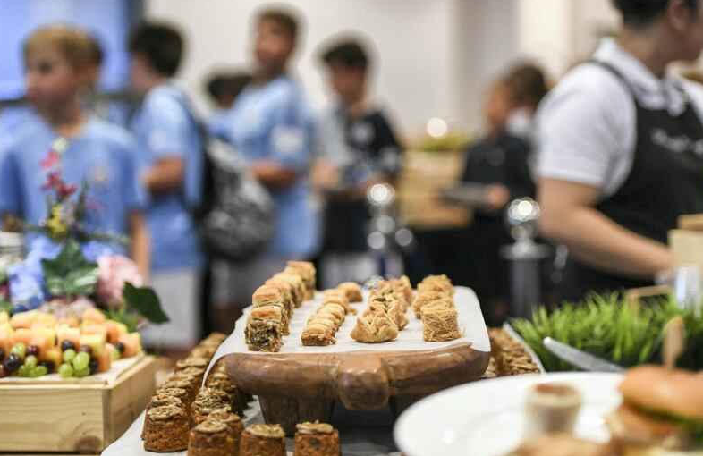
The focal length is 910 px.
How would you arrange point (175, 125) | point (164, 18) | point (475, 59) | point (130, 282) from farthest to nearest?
point (475, 59), point (164, 18), point (175, 125), point (130, 282)

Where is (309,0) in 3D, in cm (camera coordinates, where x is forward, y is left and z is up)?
(727, 33, 182)

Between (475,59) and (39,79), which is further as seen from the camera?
(475,59)

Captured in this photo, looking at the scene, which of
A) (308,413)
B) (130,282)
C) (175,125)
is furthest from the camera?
(175,125)

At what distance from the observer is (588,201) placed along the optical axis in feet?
7.33

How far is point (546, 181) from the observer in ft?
7.46

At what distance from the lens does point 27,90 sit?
2.71 m

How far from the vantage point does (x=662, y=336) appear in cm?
148

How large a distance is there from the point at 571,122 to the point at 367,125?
9.20 feet

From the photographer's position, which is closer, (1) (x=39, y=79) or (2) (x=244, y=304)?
(1) (x=39, y=79)

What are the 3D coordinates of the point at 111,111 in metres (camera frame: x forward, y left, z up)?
(5.98, 1.58, 0.77)

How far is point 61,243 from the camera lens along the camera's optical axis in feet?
5.85

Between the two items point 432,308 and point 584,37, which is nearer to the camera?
point 432,308

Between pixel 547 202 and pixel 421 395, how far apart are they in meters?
1.18

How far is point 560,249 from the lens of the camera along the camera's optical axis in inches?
98.1

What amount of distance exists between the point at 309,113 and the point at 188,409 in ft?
10.7

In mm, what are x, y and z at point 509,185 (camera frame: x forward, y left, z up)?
(4971, -861, 232)

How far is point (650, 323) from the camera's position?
1671 millimetres

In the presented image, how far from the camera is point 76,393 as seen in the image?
54.2 inches

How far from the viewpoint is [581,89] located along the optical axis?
88.0 inches

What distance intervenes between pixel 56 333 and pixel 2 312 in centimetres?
17

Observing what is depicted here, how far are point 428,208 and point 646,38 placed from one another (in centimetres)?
344

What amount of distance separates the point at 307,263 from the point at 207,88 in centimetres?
424
